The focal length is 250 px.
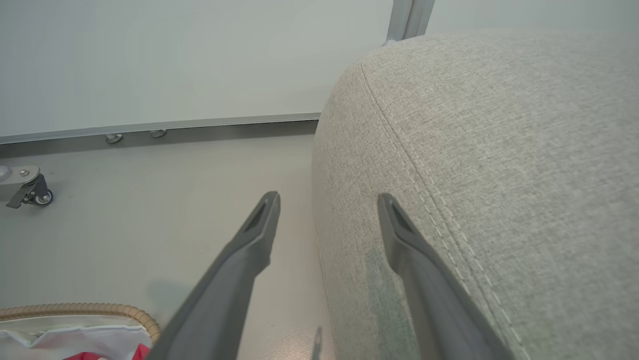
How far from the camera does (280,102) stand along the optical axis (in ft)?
1.788

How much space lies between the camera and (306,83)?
51.7 centimetres

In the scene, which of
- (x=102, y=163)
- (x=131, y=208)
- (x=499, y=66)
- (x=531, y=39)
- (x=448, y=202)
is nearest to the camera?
(x=448, y=202)

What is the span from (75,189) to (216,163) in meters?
0.310

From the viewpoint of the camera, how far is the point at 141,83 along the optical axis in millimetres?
471

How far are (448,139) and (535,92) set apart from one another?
0.208 feet

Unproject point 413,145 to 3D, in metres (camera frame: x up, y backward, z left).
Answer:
(0.020, -0.142, -0.055)

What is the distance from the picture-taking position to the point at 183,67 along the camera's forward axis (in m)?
0.460

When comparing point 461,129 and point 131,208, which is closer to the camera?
point 461,129

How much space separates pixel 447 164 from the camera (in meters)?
0.126

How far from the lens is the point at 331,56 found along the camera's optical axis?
481mm

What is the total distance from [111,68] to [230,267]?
567mm

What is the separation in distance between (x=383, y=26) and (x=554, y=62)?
0.361 m

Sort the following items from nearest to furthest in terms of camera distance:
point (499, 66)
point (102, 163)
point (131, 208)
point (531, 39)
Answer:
point (499, 66), point (531, 39), point (131, 208), point (102, 163)

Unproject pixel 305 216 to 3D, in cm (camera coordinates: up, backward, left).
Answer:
(-7.3, -48.3, 2.6)

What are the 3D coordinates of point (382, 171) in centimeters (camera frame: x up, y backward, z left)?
(0.5, -15.0, -3.9)

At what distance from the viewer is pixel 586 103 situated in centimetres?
12.8

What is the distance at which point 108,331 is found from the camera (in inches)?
10.41

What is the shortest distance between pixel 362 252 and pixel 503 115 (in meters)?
0.111

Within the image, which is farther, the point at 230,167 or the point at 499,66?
the point at 230,167

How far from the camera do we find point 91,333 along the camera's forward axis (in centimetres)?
26.3

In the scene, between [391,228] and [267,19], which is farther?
[267,19]

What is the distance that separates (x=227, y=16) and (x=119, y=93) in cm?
27.6
